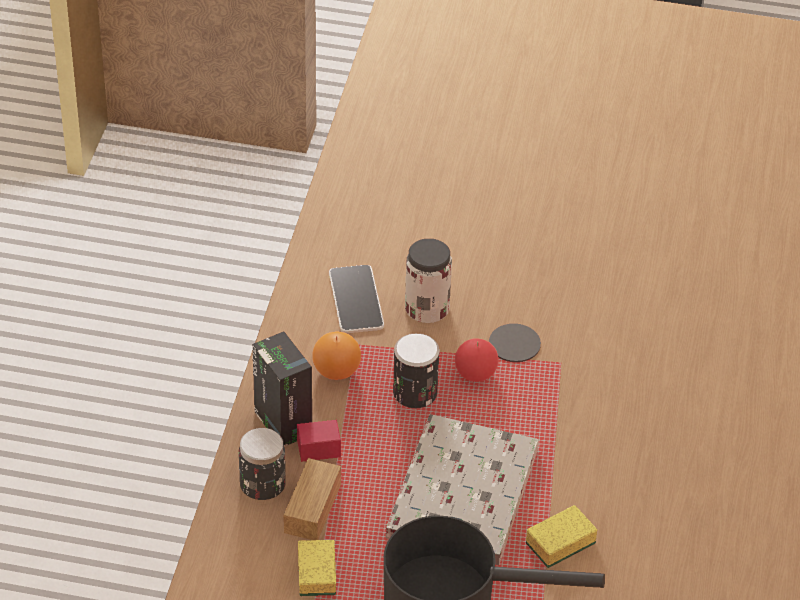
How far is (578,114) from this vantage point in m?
4.450

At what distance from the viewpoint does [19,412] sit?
509.8 centimetres

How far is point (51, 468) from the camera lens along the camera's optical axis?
4.988 m

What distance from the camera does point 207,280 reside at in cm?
539.6

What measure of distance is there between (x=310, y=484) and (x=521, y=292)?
601 millimetres

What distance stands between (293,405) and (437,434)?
0.793 feet

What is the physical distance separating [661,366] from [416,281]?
1.440ft

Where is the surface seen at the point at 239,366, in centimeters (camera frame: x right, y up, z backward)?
(-35.4, -14.7, -520.8)

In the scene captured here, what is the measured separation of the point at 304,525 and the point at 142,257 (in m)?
1.865

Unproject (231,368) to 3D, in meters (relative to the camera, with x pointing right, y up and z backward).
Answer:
(-0.371, -0.151, -5.203)

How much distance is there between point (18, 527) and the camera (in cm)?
487.4

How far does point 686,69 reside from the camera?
4.551 m

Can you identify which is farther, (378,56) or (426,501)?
(378,56)

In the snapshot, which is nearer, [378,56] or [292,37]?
[378,56]

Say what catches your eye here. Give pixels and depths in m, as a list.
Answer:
- sponge [561, 536]: 3.683 m
- phone [356, 299]: 4.079 m

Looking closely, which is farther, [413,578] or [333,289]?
[333,289]

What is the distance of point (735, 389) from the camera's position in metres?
3.959

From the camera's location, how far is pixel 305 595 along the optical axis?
3631 millimetres
